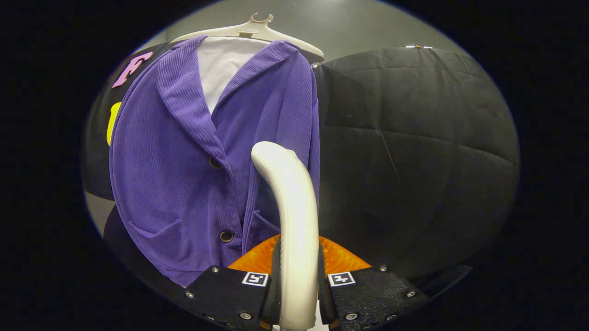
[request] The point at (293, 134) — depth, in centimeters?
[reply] 21.7 cm
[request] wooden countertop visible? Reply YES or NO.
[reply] NO
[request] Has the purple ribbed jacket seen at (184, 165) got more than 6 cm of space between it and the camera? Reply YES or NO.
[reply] YES
